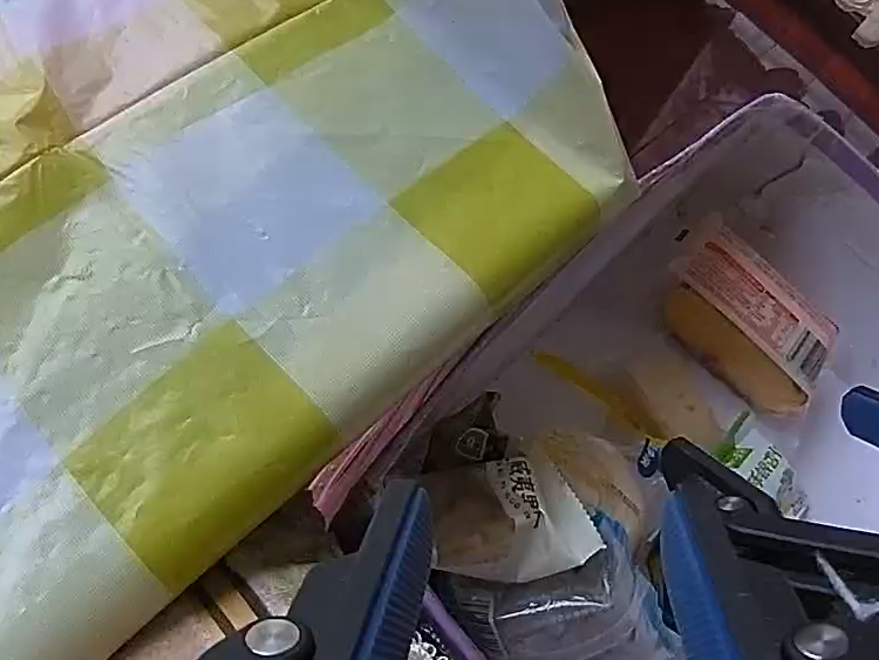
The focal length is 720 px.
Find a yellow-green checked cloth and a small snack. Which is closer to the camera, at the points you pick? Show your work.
Yellow-green checked cloth: at (101, 68), depth ≈ 18.1 cm
Small snack: at (740, 317), depth ≈ 36.4 cm
Comparison: 18.1 < 36.4
Closer to the camera: yellow-green checked cloth
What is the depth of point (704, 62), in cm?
160.0
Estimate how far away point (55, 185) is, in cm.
16.1
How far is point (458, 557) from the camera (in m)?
0.230
